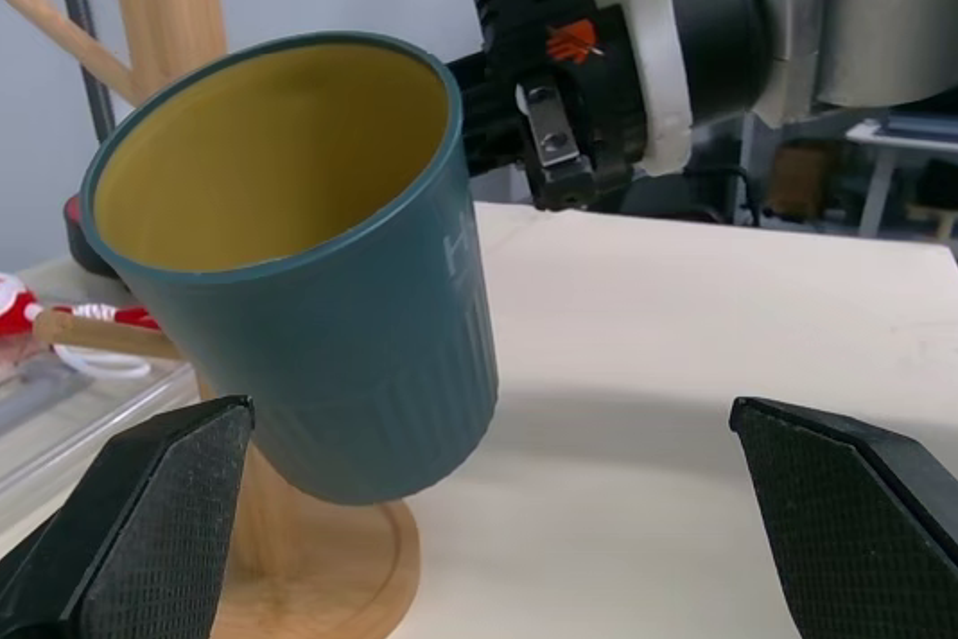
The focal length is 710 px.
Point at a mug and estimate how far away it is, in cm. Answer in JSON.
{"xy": [329, 275], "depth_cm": 13.5}
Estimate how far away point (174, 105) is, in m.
0.178
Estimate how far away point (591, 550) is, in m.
0.310
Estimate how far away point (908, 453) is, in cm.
7.4
